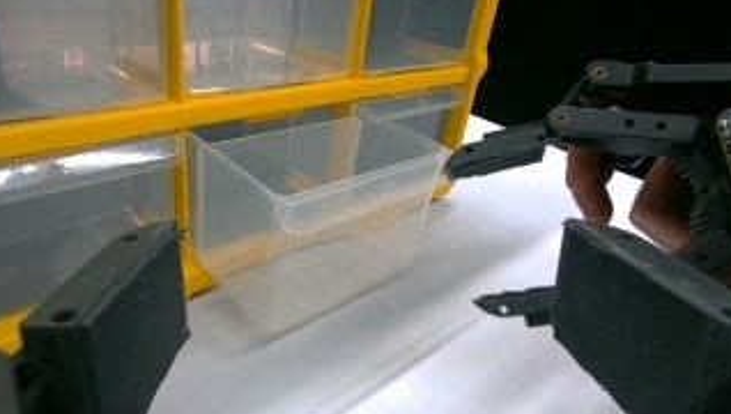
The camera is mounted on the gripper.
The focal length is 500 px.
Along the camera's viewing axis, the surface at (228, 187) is 23.0 cm out.
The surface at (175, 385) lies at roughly 23.6 cm from the camera.
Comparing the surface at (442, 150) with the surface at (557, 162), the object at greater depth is the surface at (557, 162).
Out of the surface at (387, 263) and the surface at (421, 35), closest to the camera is the surface at (387, 263).
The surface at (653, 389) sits 7.7 cm from the camera.
